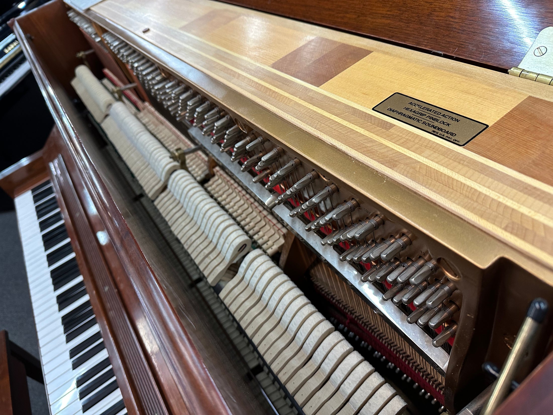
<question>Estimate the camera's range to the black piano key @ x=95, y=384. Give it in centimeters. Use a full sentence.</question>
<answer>The depth of the black piano key @ x=95, y=384 is 108.8 cm.</answer>
